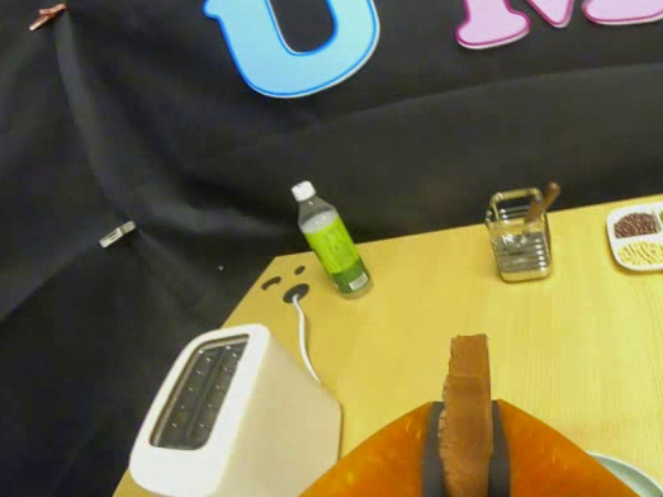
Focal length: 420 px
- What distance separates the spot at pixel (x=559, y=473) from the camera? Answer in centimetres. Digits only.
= 7.9
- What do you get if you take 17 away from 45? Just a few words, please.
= Twenty-eight
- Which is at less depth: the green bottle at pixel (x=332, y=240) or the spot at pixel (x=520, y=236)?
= spot at pixel (x=520, y=236)
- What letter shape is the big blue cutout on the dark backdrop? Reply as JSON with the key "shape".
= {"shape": "U"}
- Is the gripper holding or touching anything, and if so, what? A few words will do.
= A brown, flat-ended piece
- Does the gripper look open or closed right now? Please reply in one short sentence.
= The gripper looks closed, with its orange fingers meeting around a brown piece.
